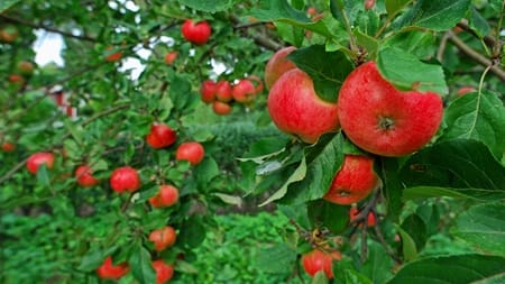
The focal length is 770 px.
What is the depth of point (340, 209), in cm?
71.5
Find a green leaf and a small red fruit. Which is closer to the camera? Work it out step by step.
Green leaf: pixel (405, 74), depth ≈ 47.3 cm
Small red fruit: pixel (386, 113), depth ≈ 54.7 cm
Depths: 47.3 < 54.7
Closer: green leaf
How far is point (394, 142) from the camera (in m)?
0.56
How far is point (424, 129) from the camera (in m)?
0.55
